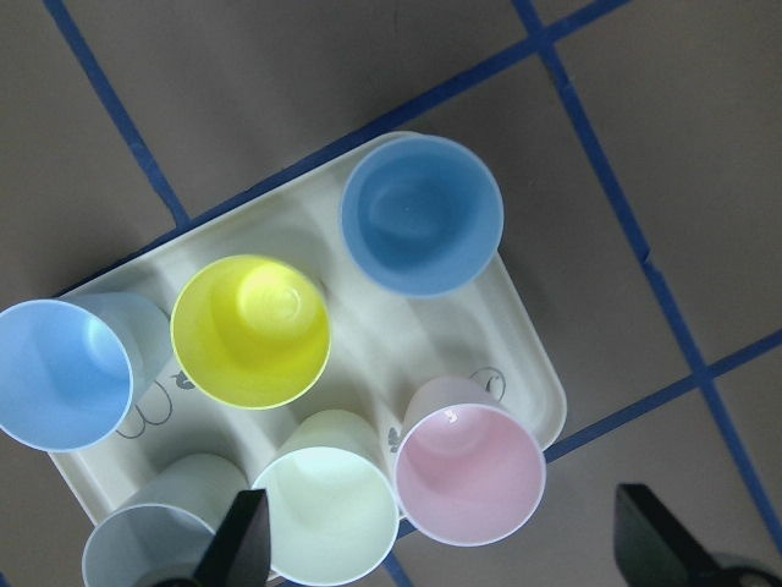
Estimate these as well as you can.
How far should the hand move laterally to line up with the IKEA cup @ (80,355)? No need to be exact.
Answer:
Left by 0.20 meters
What's the approach distance from the fingertips to the IKEA cup @ (80,355)? No need to be exact.
Answer:
0.18 meters
